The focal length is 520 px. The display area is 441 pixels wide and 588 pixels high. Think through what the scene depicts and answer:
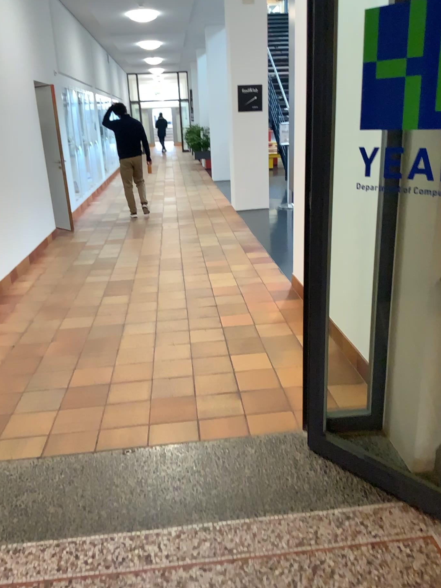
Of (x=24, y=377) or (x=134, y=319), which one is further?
(x=134, y=319)

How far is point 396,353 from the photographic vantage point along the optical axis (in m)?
2.35

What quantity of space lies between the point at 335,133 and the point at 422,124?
4.70ft

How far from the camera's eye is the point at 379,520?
198 centimetres

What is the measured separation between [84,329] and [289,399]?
6.09 ft

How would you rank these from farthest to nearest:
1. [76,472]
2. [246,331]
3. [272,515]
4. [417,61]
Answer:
[246,331], [76,472], [272,515], [417,61]

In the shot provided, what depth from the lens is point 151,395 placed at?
2965mm

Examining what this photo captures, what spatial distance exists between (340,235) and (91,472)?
203 centimetres

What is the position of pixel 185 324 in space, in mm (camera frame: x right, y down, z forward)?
(-267, 237, 3971)

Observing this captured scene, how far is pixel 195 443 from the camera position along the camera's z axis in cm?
251

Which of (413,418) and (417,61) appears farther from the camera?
(413,418)

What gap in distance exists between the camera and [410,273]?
209 centimetres

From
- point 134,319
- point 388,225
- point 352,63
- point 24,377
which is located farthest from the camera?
point 134,319

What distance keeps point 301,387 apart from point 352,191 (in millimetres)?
1375

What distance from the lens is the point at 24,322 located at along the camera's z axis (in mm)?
4203

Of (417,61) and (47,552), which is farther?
(47,552)

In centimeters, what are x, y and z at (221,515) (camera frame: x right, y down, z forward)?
(1, 88, 205)

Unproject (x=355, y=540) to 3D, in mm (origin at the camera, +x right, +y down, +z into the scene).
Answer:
(495, 905, 1900)

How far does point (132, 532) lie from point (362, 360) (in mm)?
1809

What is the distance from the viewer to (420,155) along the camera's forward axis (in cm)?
168

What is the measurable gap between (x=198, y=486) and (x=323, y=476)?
1.78ft

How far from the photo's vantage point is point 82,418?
9.03ft

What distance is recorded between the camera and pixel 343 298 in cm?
338
